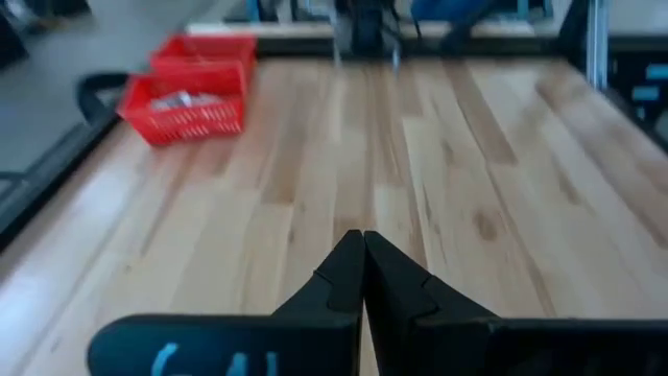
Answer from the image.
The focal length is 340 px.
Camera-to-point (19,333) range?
about 0.272 meters
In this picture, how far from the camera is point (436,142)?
about 0.439 meters
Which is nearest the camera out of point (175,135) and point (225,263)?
point (225,263)
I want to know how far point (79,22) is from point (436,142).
about 4.395 meters
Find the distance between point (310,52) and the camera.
about 0.647 meters
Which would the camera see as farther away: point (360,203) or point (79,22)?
point (79,22)
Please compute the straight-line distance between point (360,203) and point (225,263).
about 0.149 meters
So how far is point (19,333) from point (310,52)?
about 0.574 meters
